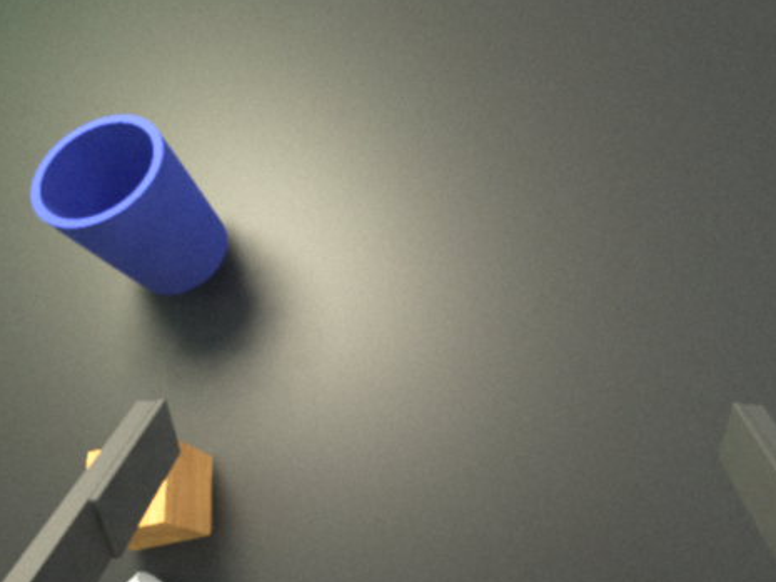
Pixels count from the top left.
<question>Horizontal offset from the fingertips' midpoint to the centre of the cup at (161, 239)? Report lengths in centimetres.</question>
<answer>About 23.3 cm</answer>
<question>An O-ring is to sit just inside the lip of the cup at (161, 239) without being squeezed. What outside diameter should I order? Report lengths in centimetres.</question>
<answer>About 5.6 cm</answer>
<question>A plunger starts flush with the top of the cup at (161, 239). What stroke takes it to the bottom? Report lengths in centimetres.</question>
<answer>About 6.0 cm</answer>
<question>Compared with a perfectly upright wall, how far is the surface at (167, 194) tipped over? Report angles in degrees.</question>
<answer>About 3°</answer>
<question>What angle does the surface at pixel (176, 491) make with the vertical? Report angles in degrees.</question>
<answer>About 0°</answer>
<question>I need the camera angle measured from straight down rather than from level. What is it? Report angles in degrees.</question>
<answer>About 34°</answer>
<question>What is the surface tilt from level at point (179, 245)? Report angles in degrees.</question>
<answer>About 85°</answer>
